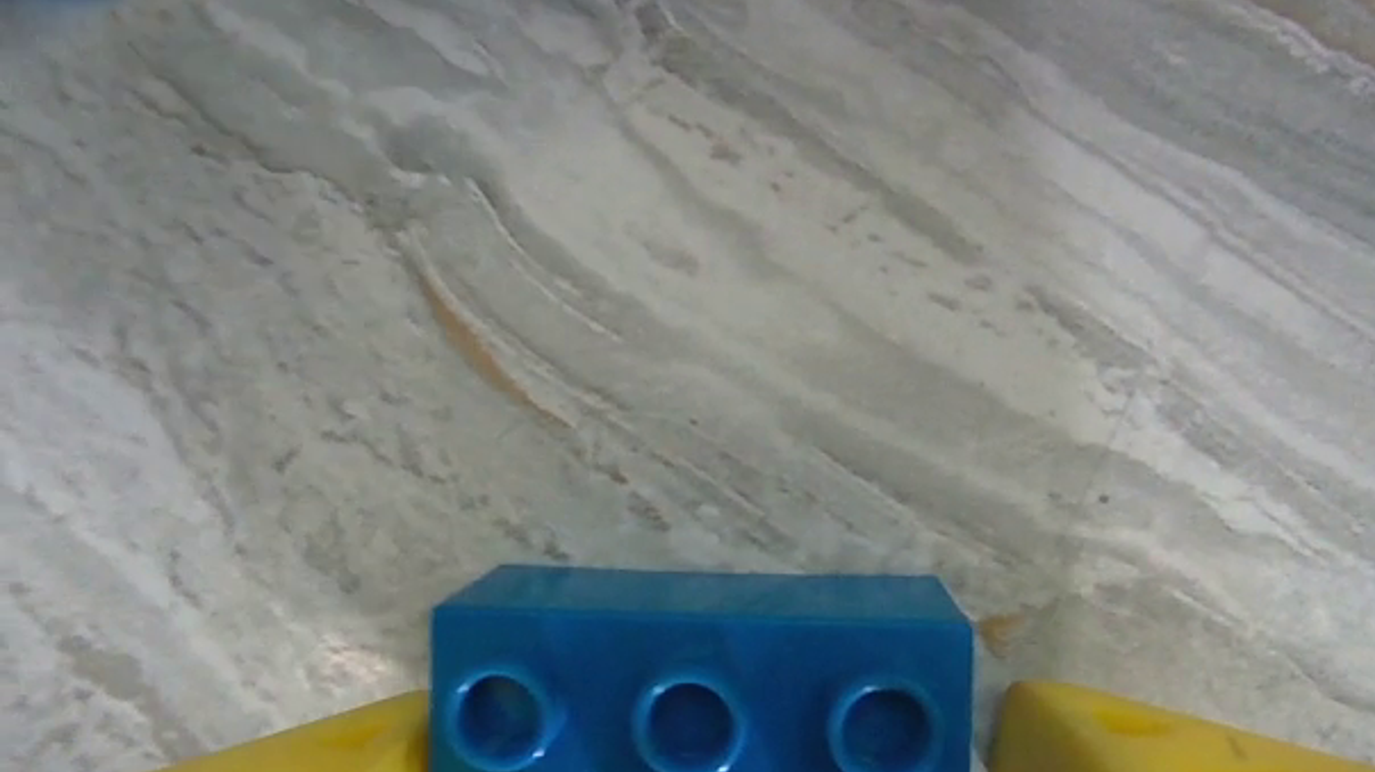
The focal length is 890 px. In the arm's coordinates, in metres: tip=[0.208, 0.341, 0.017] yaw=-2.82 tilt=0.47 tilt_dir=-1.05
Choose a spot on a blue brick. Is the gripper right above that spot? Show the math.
Blue brick: at (674, 754)
Spot straight below the gripper: (741, 729)
Gap right in the picture ≈ -0.003 m
Gap up in the picture ≈ 0.005 m, ignoring height (the point only appears below the landing spot because of the viewpoint)
Picture right, in the arm's axes = (cos(yaw), sin(yaw)) = (cos(-2.82), sin(-2.82)) = (-0.949, -0.316)
Picture up, in the arm's axes = (-sin(yaw), cos(yaw)) = (0.316, -0.949)
Move = gap right · picture right + gap up · picture up = -0.003 · (-0.949, -0.316) + 0.005 · (0.316, -0.949) = (0.004, -0.004) m
Goal = tip + move = (0.208, 0.341) + (0.004, -0.004) = (0.212, 0.337) m
Length of the move = √(0.004² + (-0.004)²) = 0.006 m
Lined up (within 0.02 m)? 0.006 < 0.02, so yes
